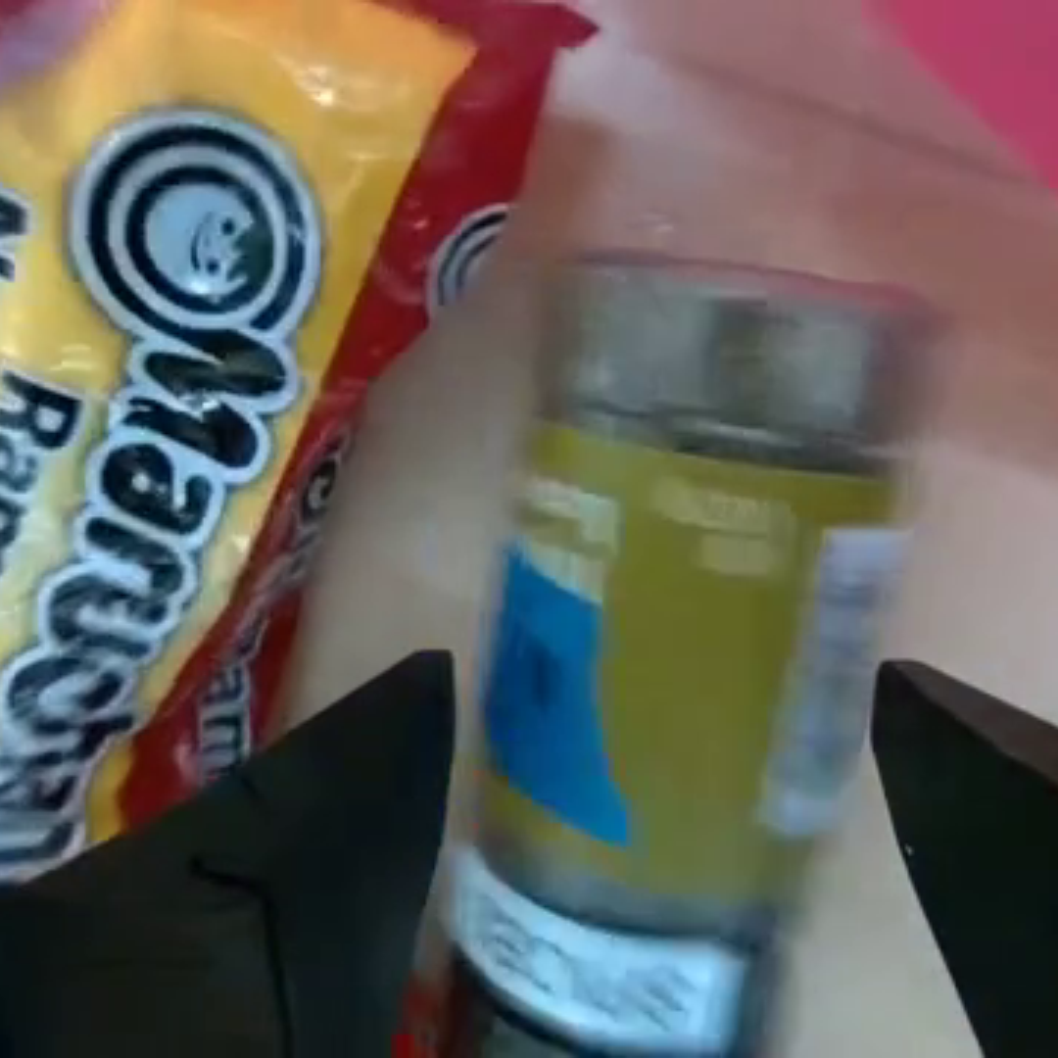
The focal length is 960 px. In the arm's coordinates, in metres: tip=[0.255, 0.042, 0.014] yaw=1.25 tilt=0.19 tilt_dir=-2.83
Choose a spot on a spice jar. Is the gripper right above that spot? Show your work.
Spice jar: at (689, 636)
Going straight down, the gripper lands at: (670, 695)
Error right in the picture ~ 0.002 m
Error up in the picture ~ 0.010 m
Picture right, in the arm's axes = (cos(yaw), sin(yaw)) = (cos(1.25), sin(1.25)) = (0.315, 0.949)
Picture up, in the arm's axes = (-sin(yaw), cos(yaw)) = (-0.949, 0.315)
Move = error right * picture right + error up * picture up = 0.002 * (0.315, 0.949) + 0.010 * (-0.949, 0.315) = (-0.009, 0.005) m
Target = tip + move = (0.255, 0.042) + (-0.009, 0.005) = (0.246, 0.047) m
Distance to move = sqrt((-0.009)**2 + 0.005**2) = 0.010 m
Lined up (within 0.02 m)? 0.010 < 0.02, so yes
